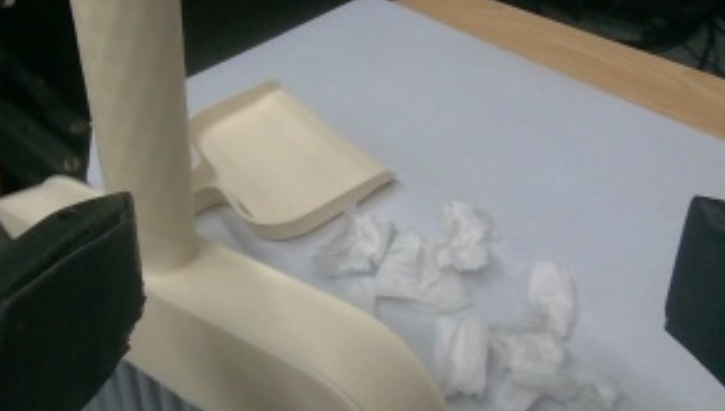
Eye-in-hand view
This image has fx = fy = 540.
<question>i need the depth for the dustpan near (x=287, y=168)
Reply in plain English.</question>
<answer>The dustpan near (x=287, y=168) sits about 0.404 m away.</answer>
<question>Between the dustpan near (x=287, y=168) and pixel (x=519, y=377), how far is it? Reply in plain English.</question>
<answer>0.222 m</answer>
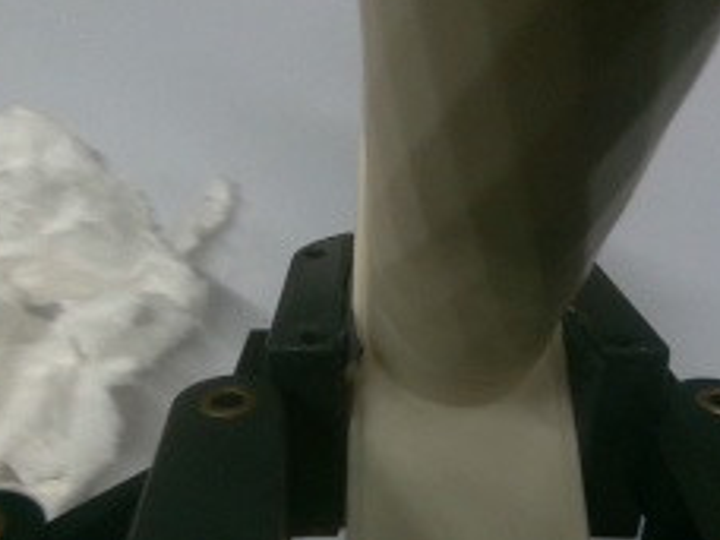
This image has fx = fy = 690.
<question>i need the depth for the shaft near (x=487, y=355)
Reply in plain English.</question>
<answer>The shaft near (x=487, y=355) sits about 0.073 m away.</answer>
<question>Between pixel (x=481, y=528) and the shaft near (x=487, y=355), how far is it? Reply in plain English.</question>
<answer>0.018 m</answer>
